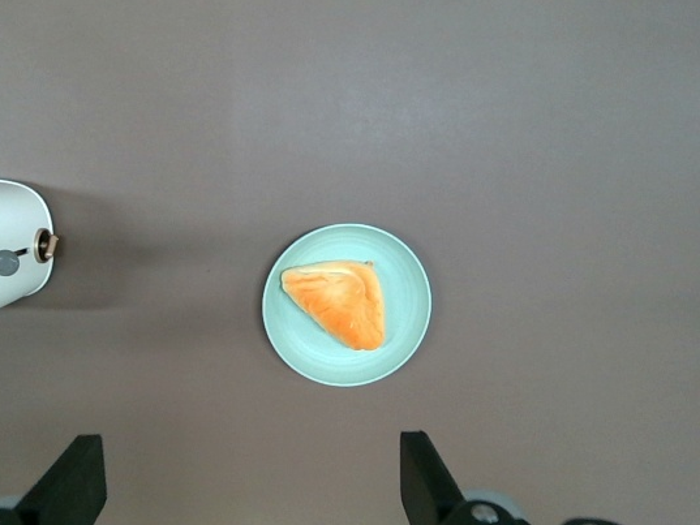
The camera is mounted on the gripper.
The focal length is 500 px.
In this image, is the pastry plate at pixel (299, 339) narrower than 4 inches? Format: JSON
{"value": false}
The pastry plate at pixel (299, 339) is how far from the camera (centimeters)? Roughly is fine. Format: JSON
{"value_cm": 61}
